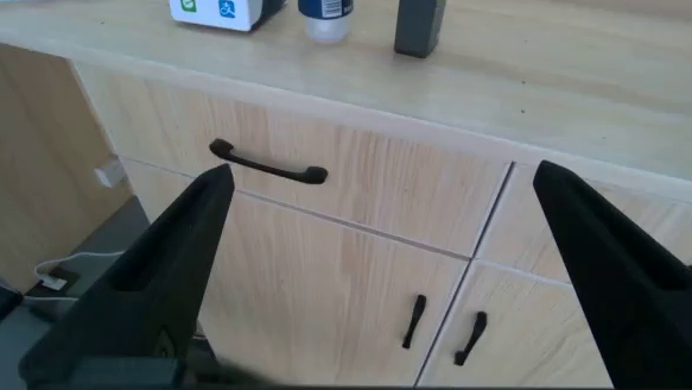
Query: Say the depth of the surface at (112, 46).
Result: 408 mm
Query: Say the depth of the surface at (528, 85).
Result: 362 mm
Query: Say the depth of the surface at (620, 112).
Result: 336 mm
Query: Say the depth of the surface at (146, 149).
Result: 478 mm
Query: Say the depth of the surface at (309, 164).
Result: 388 mm
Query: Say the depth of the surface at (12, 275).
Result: 1221 mm
